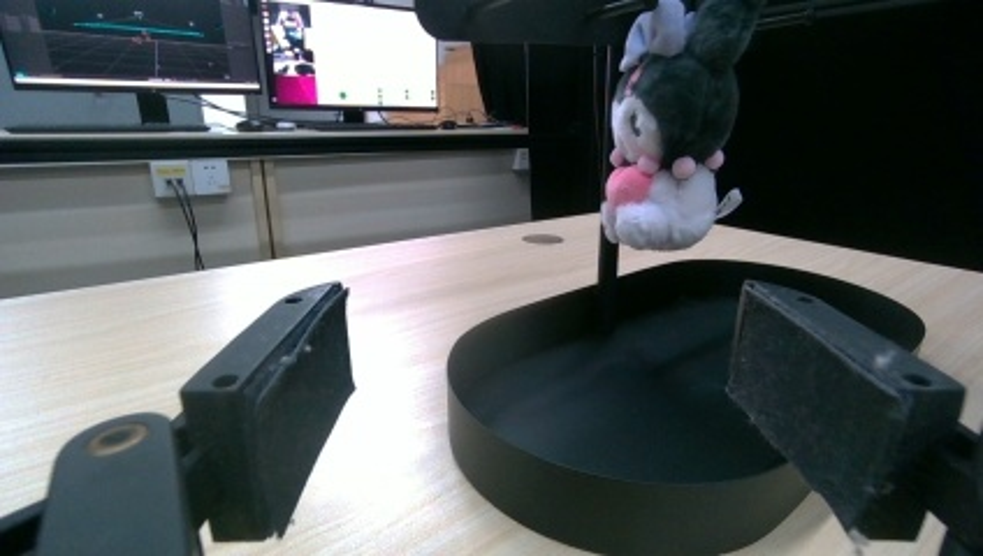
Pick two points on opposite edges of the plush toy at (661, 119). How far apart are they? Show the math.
Physical size ≈ 5.2 cm
Endpoints: (614, 113), (731, 128)
Apparent size = √((731 − 614)² + (128 − 113)²) = 118 px
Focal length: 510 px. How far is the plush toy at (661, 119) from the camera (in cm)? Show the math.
Distance = focal length × physical size ÷ apparent size = 510 × 5.2 ÷ 118 = 22.5 cm
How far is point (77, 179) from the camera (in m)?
1.070
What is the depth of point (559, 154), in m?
1.538
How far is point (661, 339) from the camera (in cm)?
31.4
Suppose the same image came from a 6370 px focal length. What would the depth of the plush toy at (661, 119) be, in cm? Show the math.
Distance = focal length × physical size ÷ apparent size = 6370 × 5.2 ÷ 118 = 280.7 cm
